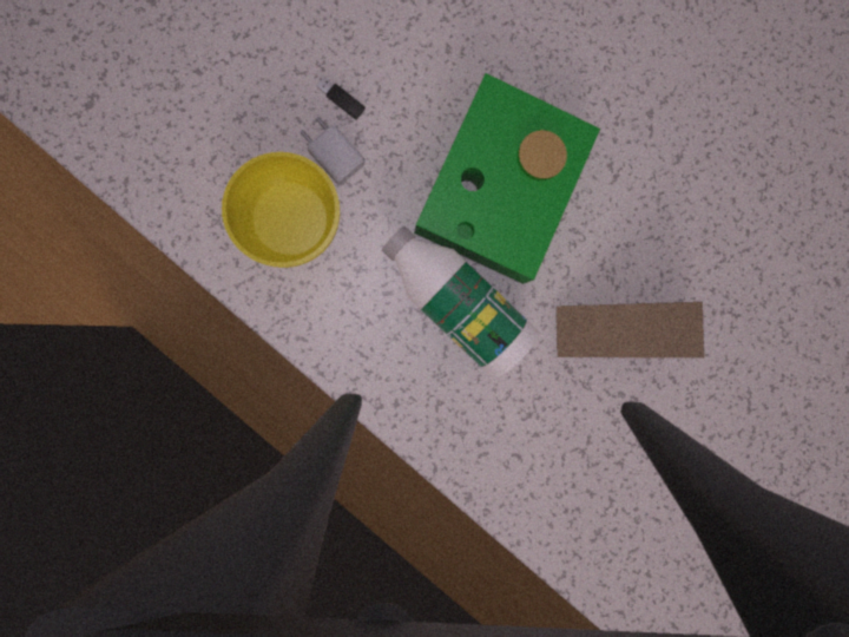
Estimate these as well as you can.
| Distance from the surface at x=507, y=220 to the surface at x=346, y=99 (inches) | 7 |
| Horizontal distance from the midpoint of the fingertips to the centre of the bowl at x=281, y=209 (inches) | 7 |
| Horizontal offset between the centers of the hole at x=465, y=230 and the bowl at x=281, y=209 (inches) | 6 |
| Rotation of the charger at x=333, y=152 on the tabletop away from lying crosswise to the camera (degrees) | 48 |
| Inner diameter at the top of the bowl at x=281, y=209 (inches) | 4 |
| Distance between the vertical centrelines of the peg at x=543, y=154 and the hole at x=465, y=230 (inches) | 4 |
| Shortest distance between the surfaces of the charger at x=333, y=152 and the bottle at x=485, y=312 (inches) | 3 |
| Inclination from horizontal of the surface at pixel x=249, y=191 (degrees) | 61 |
